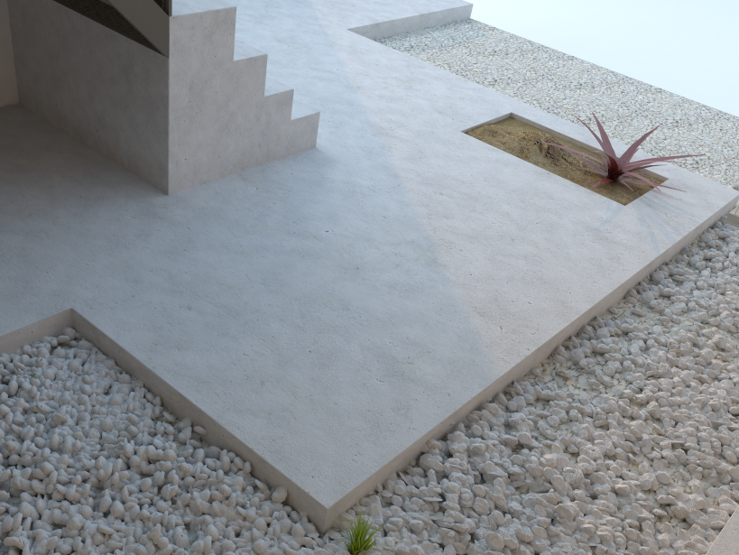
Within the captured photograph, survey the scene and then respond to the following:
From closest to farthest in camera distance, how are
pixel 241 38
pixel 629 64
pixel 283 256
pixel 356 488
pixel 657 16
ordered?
pixel 356 488 < pixel 283 256 < pixel 241 38 < pixel 629 64 < pixel 657 16

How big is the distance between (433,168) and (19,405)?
2447 mm

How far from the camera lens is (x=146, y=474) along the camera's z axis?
7.39 ft

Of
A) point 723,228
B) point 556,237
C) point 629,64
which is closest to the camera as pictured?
point 556,237

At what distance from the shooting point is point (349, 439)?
2.37 m

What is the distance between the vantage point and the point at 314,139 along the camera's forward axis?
4079mm

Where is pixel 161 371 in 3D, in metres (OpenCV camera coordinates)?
(-0.66, 0.30, 2.49)

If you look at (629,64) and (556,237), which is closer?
(556,237)

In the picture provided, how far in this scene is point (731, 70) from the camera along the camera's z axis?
9467 mm

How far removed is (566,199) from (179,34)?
2.00 metres

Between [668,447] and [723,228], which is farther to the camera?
[723,228]

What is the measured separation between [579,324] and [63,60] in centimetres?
251

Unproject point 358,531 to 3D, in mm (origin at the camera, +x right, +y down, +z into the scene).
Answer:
(-28, 682, 2088)

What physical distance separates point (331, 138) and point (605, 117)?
219 cm

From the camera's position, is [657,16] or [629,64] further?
[657,16]

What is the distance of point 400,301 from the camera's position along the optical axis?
3.05 meters

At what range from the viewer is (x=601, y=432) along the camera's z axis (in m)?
2.72

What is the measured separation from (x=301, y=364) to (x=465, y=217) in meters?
1.39

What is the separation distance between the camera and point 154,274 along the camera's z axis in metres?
2.94

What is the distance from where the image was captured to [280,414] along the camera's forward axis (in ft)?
7.92

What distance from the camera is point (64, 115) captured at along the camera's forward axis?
377cm

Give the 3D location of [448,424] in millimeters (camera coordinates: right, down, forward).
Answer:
(256, 477, 2567)

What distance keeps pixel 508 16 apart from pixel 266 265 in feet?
25.4
